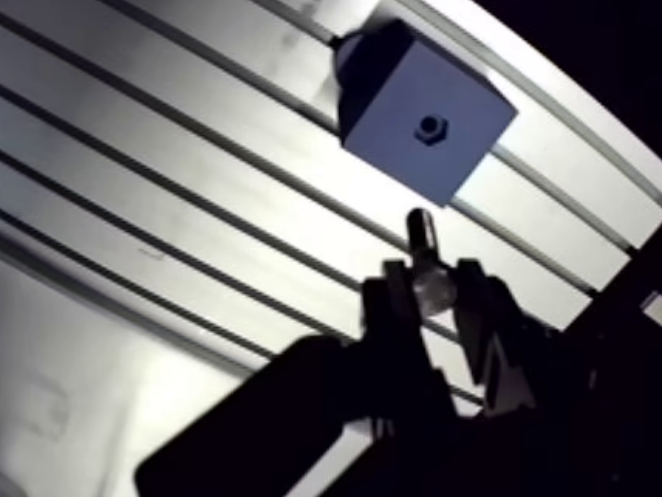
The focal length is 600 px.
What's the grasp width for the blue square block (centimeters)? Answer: 7.6
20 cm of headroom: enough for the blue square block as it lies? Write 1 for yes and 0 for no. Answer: 1
